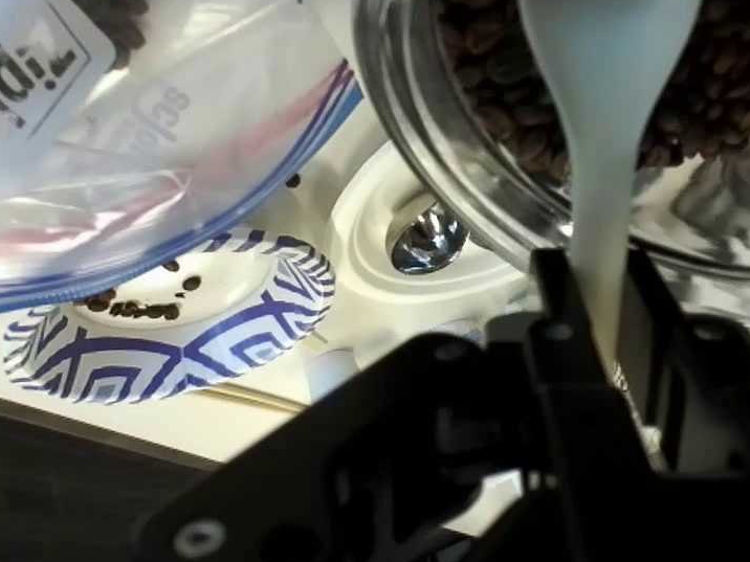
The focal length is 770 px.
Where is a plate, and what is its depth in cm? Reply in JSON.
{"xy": [89, 357], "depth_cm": 38.7}
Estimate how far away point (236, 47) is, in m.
0.260
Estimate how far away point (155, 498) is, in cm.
318.8
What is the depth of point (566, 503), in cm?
8.0
